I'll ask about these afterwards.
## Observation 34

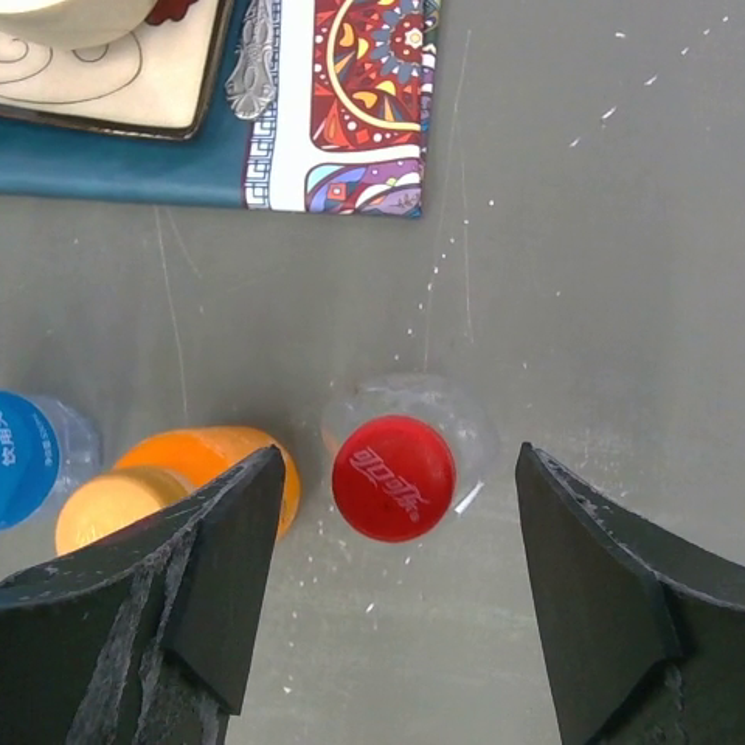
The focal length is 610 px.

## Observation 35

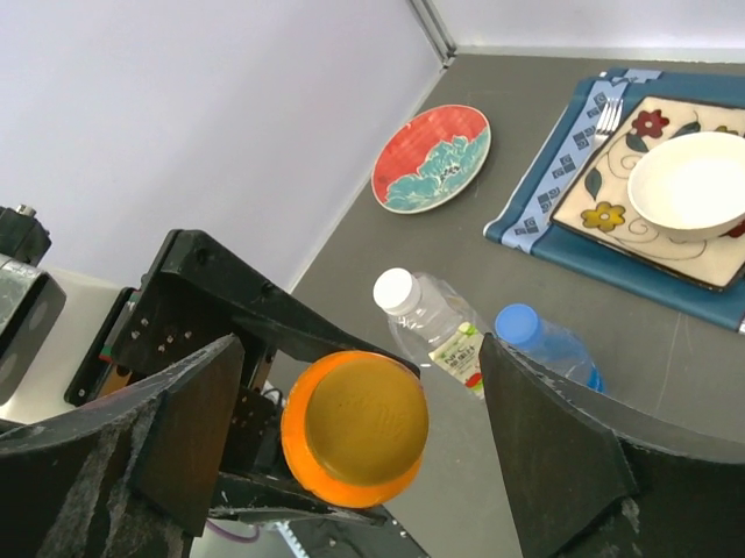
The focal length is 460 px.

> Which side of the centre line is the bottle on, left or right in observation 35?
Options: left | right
right
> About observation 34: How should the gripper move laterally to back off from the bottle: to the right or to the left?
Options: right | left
right
